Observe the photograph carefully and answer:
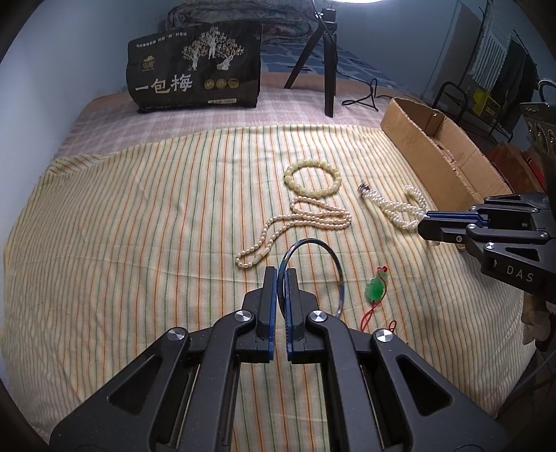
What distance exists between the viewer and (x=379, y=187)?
0.238 meters

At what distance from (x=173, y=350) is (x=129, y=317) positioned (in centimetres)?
11.8

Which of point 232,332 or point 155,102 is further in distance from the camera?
point 155,102

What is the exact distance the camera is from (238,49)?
24.6 centimetres

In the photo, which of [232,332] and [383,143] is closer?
[232,332]

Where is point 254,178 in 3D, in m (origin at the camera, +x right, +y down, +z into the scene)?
(-0.025, -0.043, 0.224)

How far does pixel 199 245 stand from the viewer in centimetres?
17.5

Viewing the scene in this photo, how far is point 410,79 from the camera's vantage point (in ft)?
4.655

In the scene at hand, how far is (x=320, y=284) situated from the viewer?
0.167 m

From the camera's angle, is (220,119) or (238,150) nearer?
(238,150)

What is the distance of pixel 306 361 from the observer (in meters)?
0.068

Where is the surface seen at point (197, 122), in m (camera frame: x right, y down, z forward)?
(-0.120, -0.143, 0.280)

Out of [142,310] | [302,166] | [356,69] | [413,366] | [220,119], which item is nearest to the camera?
[413,366]

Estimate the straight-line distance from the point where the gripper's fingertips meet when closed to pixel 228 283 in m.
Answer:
0.051

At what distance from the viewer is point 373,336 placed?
0.066m

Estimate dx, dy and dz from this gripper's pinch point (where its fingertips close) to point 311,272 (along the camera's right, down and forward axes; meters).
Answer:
(0.028, 0.009, 0.041)

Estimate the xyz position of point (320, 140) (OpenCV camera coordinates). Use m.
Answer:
(0.057, -0.107, 0.274)

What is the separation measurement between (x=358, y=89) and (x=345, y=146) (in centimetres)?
30.5

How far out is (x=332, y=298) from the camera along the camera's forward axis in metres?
0.161

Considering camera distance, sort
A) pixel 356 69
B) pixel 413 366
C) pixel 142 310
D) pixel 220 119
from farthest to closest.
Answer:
1. pixel 356 69
2. pixel 220 119
3. pixel 142 310
4. pixel 413 366

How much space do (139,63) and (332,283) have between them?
0.425 metres

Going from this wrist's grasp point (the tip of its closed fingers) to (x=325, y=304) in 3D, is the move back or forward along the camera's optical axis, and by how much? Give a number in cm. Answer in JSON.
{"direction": "forward", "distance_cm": 2.7}

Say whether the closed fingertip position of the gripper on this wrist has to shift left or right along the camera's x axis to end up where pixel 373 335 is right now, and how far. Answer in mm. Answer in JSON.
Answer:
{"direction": "right", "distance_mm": 36}

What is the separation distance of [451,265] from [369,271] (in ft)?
0.391

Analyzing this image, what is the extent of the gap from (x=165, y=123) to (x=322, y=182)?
0.252 metres

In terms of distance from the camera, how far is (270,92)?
14.33 inches

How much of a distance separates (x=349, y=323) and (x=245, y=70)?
34.7 centimetres
